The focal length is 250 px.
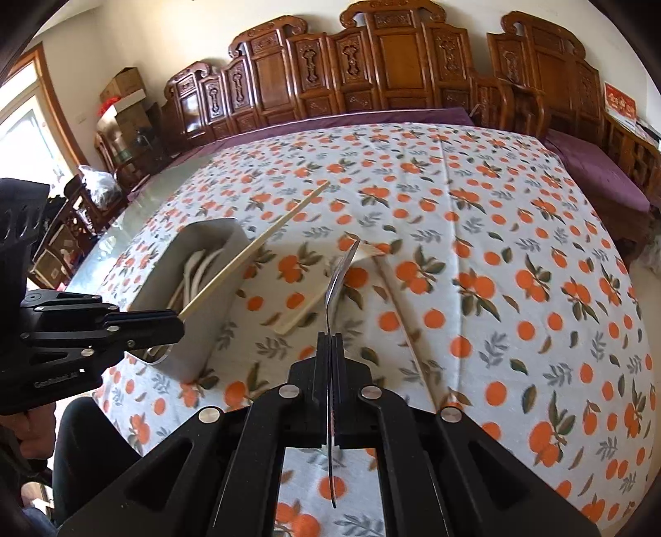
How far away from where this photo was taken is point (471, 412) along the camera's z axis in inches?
6.22

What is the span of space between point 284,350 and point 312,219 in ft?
0.639

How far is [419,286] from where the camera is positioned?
0.246m

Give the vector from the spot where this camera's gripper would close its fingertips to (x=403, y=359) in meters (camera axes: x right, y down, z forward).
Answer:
(0.062, 0.033, 0.073)

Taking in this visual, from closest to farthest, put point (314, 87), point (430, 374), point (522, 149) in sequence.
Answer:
1. point (430, 374)
2. point (522, 149)
3. point (314, 87)

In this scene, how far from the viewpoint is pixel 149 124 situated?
136.2 cm

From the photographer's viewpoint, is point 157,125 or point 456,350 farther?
point 157,125

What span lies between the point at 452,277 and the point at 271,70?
148.0 centimetres

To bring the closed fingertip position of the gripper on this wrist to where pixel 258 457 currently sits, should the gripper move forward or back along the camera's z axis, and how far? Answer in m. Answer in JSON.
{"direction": "back", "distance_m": 0.079}

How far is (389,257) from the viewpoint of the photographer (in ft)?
0.915

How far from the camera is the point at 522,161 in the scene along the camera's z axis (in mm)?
360

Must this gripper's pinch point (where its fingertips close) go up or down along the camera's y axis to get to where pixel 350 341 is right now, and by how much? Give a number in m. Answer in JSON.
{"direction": "down", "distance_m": 0.020}

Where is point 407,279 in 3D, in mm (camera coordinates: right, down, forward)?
(80, 0, 254)

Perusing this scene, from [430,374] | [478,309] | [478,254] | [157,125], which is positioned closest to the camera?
[430,374]

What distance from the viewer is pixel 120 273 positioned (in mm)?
422

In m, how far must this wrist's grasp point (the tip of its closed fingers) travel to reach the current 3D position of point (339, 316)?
0.117

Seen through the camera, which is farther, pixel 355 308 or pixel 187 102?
pixel 187 102

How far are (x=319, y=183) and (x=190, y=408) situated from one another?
38.7 cm

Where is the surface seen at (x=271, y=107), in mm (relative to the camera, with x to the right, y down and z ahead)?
(-330, -983, 1193)

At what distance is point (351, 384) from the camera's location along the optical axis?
0.086m

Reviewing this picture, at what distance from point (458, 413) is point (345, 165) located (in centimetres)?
45.9

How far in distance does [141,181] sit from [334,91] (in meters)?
1.379

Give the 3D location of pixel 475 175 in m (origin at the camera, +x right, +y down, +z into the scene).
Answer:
(0.245, -0.173, 0.351)

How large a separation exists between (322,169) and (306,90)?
1.012 meters

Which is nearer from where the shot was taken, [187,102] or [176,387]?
[176,387]

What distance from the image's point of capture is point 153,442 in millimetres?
185

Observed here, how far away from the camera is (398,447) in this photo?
0.180 feet
